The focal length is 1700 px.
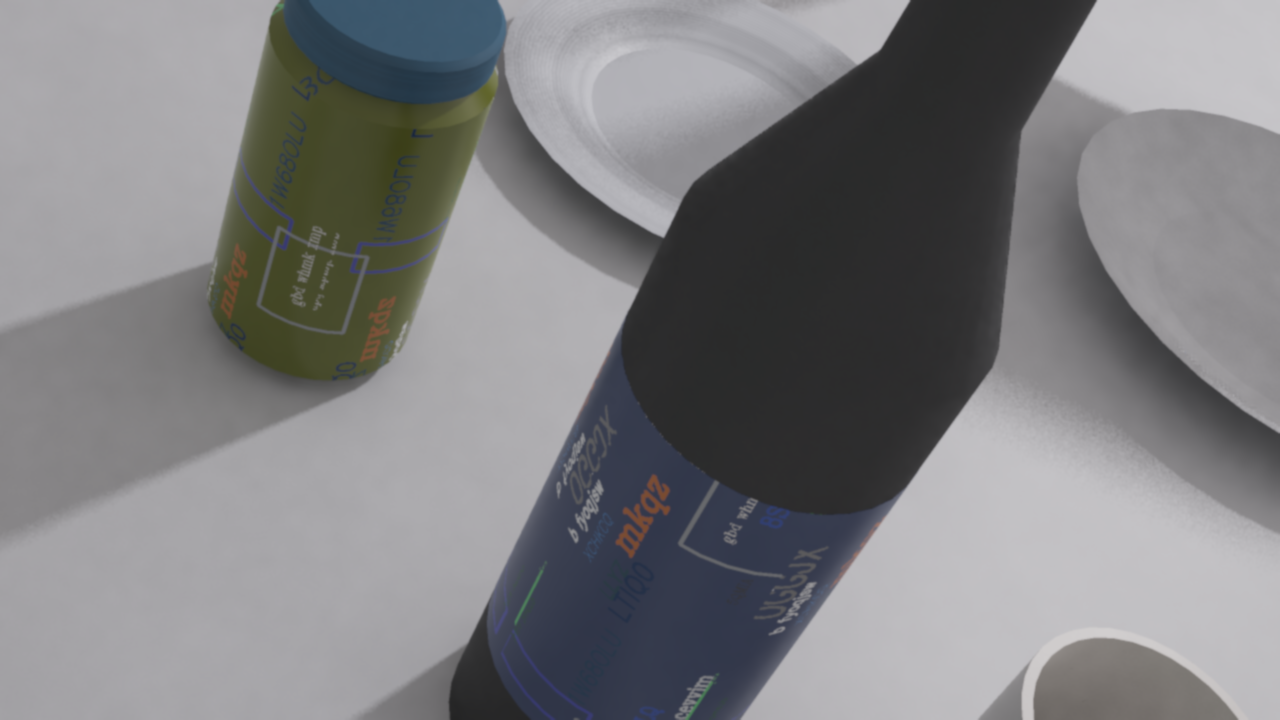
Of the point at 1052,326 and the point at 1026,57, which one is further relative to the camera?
the point at 1052,326

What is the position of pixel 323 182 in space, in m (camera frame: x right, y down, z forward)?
(-0.090, -0.050, 0.483)

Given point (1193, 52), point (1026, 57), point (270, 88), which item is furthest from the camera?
point (1193, 52)

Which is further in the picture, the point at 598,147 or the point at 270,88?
the point at 598,147

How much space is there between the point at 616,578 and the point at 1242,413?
0.41m

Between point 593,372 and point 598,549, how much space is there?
0.658 feet

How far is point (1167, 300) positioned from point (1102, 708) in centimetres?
32.1

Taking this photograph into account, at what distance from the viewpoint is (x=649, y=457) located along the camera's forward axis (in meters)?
0.37

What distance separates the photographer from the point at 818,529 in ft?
1.22

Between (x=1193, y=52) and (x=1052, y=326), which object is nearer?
(x=1052, y=326)

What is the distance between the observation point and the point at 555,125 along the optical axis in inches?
25.99

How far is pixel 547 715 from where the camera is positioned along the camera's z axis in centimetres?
43.5

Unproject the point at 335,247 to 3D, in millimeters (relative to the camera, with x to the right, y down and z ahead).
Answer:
(-89, -33, 499)

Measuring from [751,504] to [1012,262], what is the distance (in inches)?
15.38

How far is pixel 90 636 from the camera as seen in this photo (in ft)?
1.50

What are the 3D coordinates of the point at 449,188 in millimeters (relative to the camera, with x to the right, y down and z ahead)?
(-56, -51, 502)

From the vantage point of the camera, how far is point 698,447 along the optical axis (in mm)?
362

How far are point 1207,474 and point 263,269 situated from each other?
380 mm

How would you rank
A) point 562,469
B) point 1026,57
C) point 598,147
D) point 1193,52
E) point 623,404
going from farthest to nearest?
point 1193,52, point 598,147, point 562,469, point 623,404, point 1026,57

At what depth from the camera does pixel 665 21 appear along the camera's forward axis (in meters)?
0.74

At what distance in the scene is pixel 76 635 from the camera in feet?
1.50

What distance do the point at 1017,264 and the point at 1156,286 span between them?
0.218 feet

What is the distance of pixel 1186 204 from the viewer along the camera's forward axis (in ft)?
2.61
